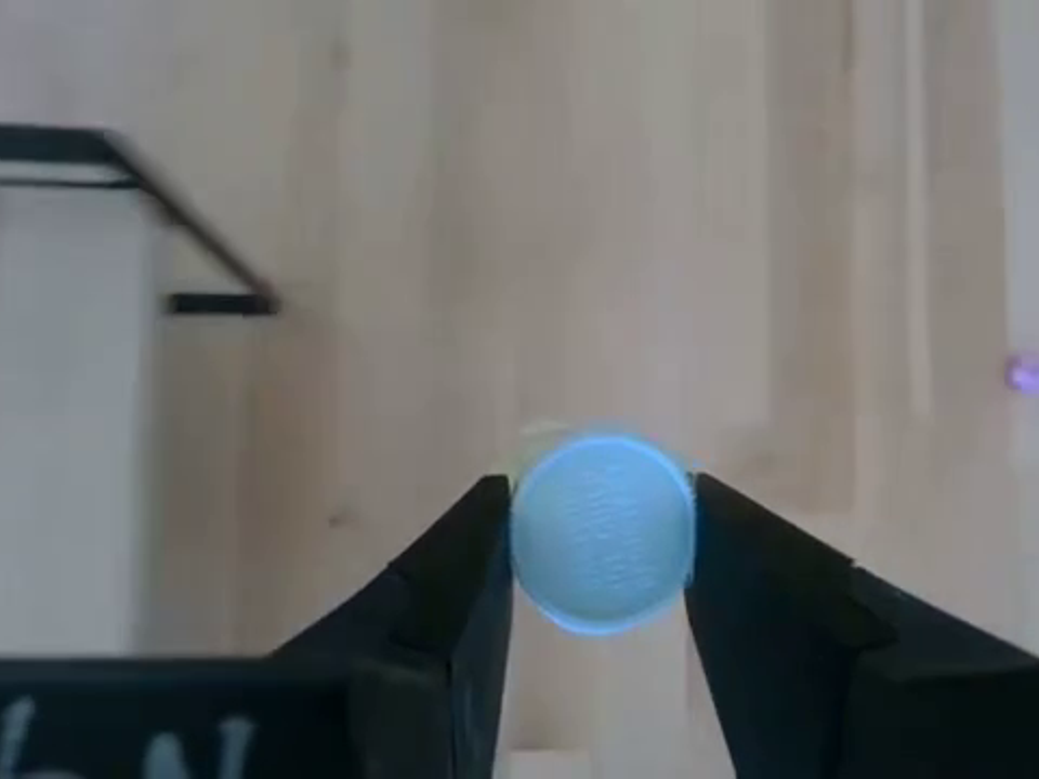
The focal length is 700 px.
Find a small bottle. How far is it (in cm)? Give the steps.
Location: (605, 533)
Endpoints: (600, 431), (600, 635)
Size in pixels = 635 - 431 = 204 px
Real size ~ 2.6 cm
Depth = focal length * real size / size in pixels = 700 * 2.6 / 204 = 8.9 cm
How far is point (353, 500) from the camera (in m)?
0.362
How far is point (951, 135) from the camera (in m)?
0.402
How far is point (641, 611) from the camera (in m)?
0.089
